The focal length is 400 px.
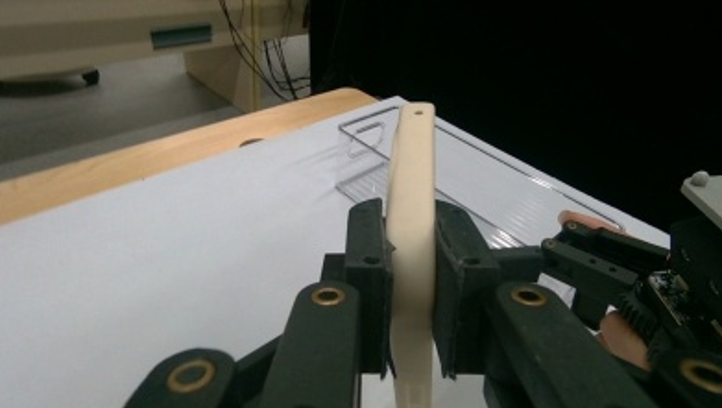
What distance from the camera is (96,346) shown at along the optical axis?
0.27m

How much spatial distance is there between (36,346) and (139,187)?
0.568 feet

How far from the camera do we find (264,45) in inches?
64.45

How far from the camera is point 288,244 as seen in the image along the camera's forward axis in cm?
36.3

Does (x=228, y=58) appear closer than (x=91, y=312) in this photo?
No

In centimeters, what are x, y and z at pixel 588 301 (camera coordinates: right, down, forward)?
(12.1, 5.2, 21.0)

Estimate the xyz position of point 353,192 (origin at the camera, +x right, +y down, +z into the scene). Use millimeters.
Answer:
(-8, -12, 430)

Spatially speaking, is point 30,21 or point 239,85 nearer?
point 30,21

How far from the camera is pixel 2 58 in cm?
109.0

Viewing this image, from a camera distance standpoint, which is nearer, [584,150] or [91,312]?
[91,312]

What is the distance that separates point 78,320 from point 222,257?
108 mm

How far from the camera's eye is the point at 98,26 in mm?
1200

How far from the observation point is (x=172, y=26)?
1343mm

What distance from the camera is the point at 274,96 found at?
184.9 cm

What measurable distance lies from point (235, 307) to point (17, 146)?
5.141 feet

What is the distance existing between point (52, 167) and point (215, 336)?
141.6 cm

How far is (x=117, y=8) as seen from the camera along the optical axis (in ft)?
3.95

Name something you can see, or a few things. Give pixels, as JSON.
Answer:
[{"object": "case", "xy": [412, 191]}]
